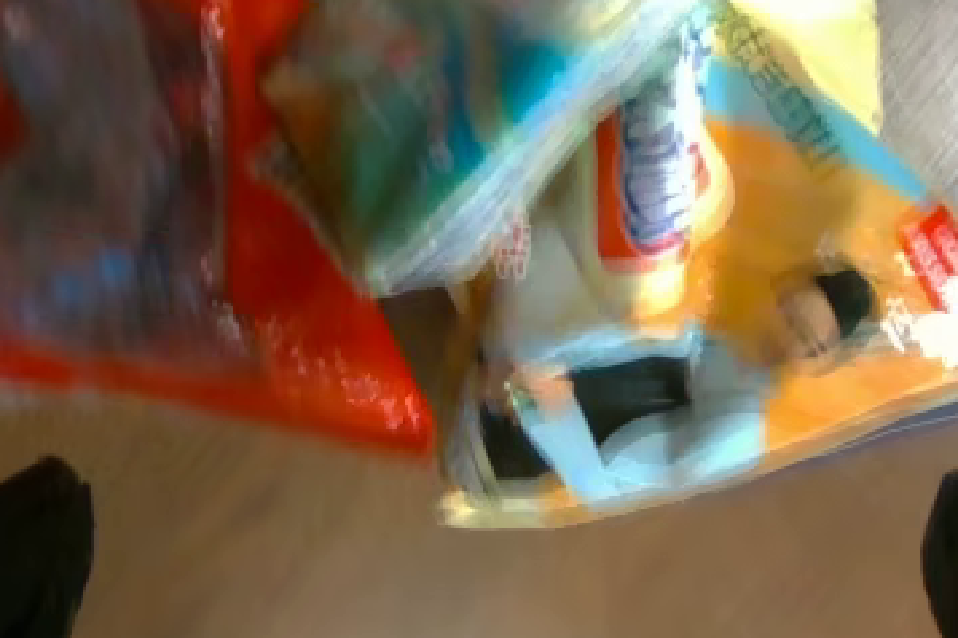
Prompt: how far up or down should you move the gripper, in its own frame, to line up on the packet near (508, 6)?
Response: up: 46 mm

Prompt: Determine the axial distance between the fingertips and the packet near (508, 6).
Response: 41 mm

